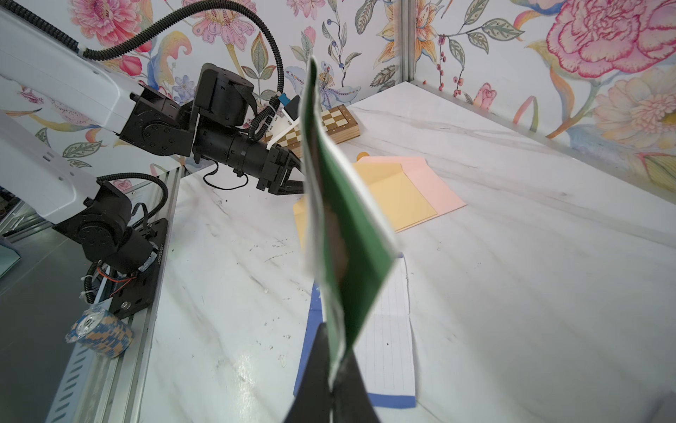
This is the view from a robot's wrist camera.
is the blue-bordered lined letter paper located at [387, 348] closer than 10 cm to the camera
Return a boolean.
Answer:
False
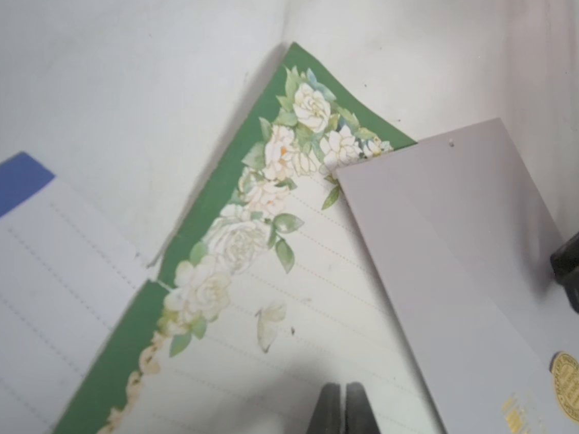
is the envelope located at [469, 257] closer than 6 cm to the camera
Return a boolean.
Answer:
False
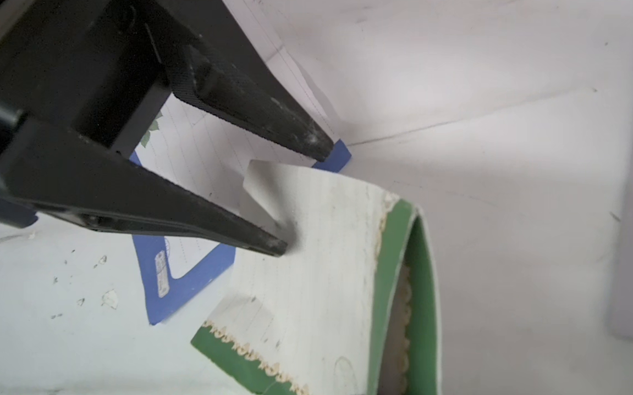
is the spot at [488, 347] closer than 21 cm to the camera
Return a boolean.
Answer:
True
